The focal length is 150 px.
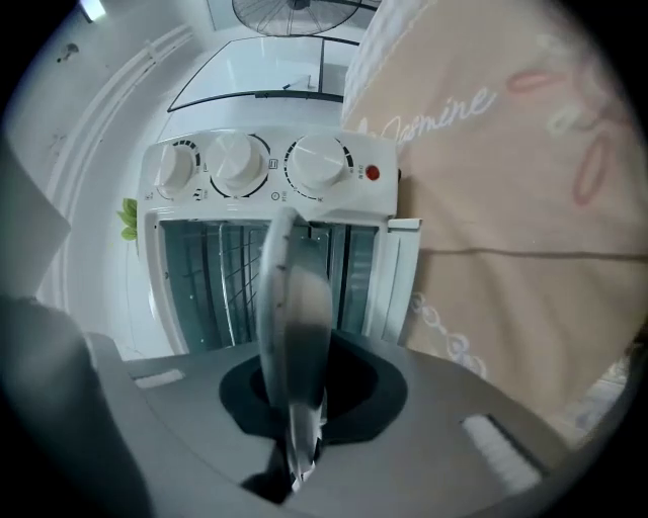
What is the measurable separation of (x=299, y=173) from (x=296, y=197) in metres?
0.018

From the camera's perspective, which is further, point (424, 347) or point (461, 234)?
point (424, 347)

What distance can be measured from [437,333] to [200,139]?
242mm

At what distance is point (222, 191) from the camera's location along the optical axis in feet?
0.328

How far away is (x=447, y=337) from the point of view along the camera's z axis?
81 mm

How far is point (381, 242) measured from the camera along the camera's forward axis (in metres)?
0.130

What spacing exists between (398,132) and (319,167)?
0.429 feet

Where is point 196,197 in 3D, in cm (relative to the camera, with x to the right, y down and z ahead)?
(-10.0, -4.6, 9.8)

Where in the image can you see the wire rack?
(231, 293)

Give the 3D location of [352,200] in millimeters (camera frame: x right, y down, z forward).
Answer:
(24, -43, 114)

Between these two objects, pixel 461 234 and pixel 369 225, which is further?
pixel 369 225

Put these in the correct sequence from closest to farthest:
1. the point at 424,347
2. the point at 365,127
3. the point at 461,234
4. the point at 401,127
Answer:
the point at 461,234, the point at 424,347, the point at 401,127, the point at 365,127

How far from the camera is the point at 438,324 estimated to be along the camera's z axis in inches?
3.56

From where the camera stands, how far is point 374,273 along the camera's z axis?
139 mm

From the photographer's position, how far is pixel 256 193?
0.342 ft

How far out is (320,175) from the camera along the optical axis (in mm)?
94

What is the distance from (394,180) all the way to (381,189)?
16mm

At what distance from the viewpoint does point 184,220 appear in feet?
0.341
